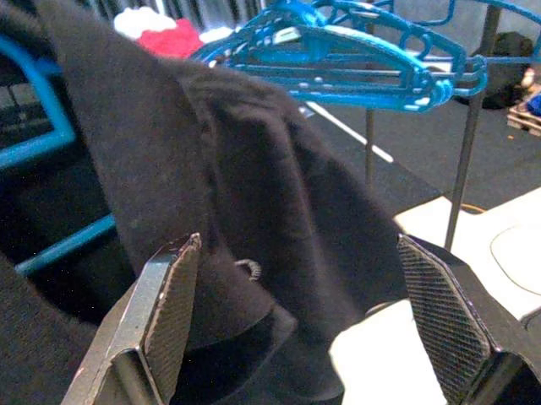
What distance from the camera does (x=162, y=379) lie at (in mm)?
76

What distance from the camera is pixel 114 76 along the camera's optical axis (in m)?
0.111

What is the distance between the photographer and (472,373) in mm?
72

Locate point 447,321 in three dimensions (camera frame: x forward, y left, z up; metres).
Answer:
(0.081, -0.042, -0.029)

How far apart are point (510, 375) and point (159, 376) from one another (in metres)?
0.071

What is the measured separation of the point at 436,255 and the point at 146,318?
0.074m

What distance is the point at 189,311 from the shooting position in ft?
0.315

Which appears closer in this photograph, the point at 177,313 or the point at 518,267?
the point at 177,313

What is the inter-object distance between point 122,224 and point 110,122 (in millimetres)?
33

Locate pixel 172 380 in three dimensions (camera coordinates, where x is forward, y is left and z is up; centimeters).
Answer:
(8.3, 2.4, -4.4)

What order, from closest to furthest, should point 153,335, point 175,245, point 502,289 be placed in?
point 153,335 → point 175,245 → point 502,289

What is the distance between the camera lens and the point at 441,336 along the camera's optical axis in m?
0.084

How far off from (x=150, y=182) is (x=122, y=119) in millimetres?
22

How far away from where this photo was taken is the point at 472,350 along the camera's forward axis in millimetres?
71

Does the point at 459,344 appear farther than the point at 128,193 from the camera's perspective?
No

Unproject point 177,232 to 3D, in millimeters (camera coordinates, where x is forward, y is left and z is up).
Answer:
(118, 32, -11)

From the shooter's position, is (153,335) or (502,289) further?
(502,289)

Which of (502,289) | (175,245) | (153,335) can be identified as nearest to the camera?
(153,335)

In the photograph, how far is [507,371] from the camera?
0.067 metres

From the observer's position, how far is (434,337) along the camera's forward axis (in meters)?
0.088

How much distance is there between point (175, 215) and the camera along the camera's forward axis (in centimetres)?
11.9

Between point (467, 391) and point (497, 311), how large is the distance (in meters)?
0.018
